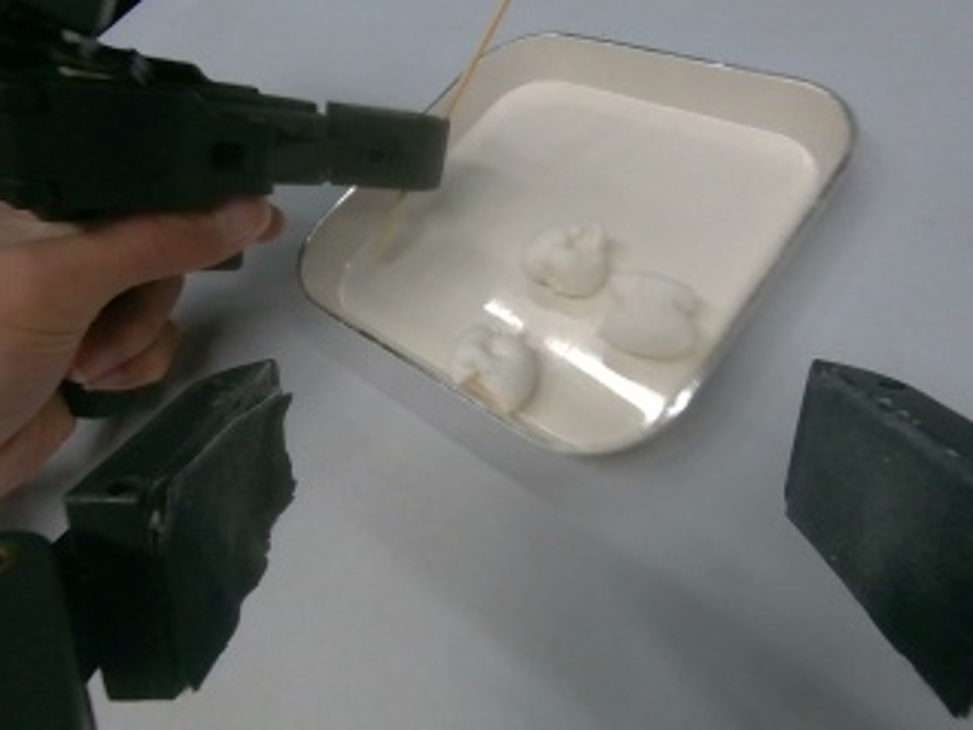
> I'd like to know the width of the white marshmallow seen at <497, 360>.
About 2.5 cm.
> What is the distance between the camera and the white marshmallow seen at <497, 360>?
About 19.5 cm.
